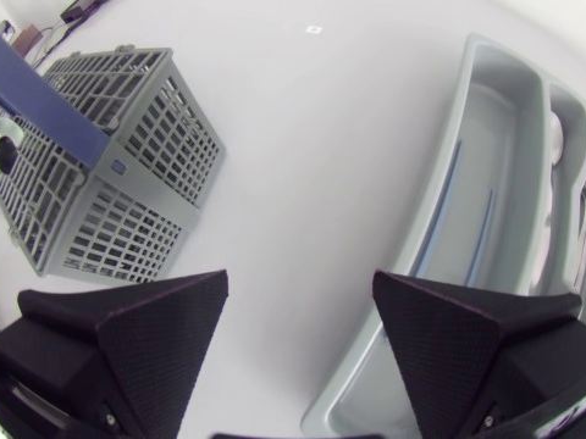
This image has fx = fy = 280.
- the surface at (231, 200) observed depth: 22.5 cm
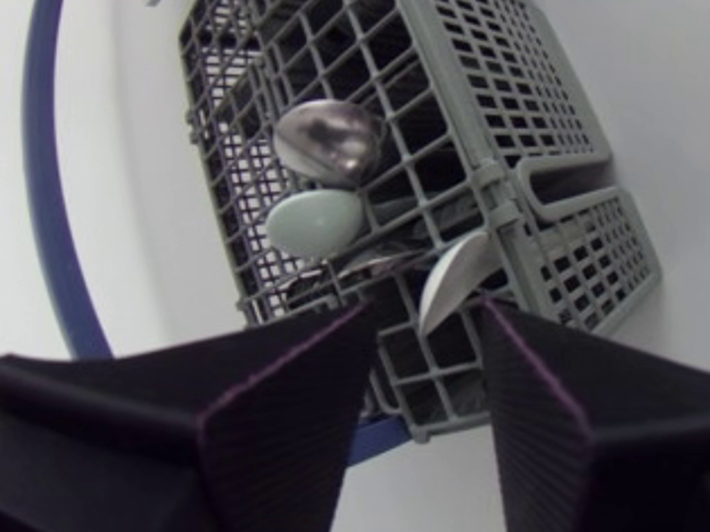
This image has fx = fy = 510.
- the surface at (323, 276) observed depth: 18.7 cm
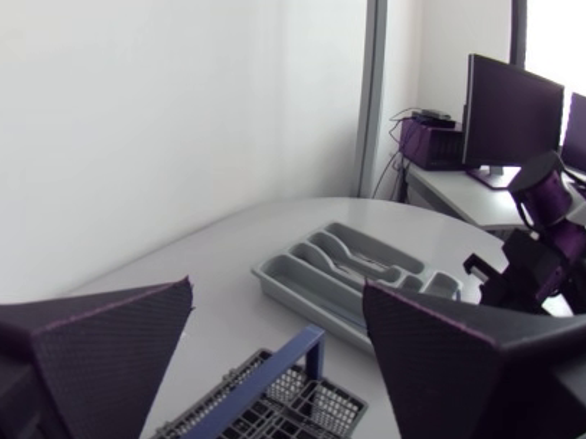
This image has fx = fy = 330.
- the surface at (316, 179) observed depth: 126.8 cm
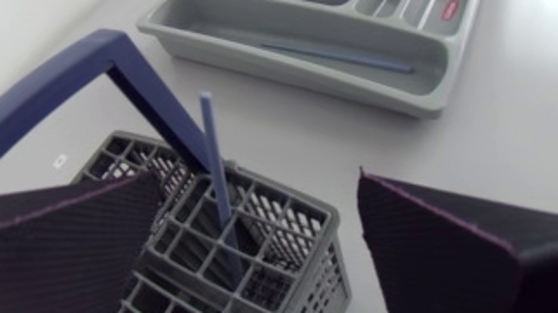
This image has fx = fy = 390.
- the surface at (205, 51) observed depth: 40.5 cm
